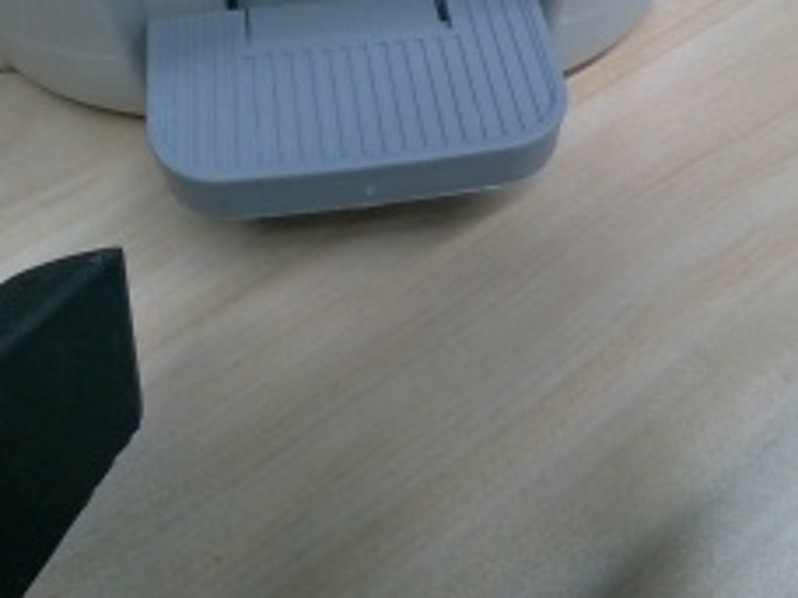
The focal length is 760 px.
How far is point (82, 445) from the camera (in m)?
0.074
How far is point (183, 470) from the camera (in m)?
0.122
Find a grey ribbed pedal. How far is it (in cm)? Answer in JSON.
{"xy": [355, 103], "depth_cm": 12.4}
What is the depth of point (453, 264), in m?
0.143
